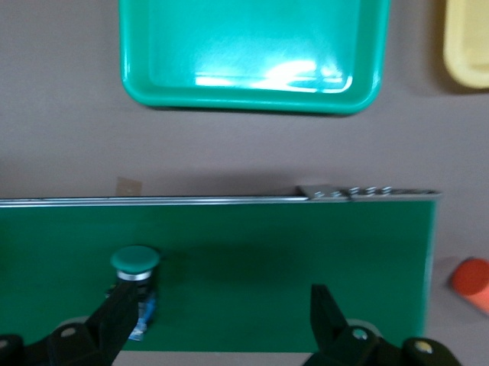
Pushed sideways the long way to the frame's border, which border does the yellow tray at 466,49 hit, left or right? Return JSON. Answer: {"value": "left"}
Splitting the photo into two halves along a vertical line through the gripper, is the green button at 134,259 missing from the left or right part? Return JSON. Answer: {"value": "right"}
To drag the yellow tray at 466,49 toward the centre of the photo, which way should it be pulled, right or left? Return JSON. Answer: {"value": "left"}
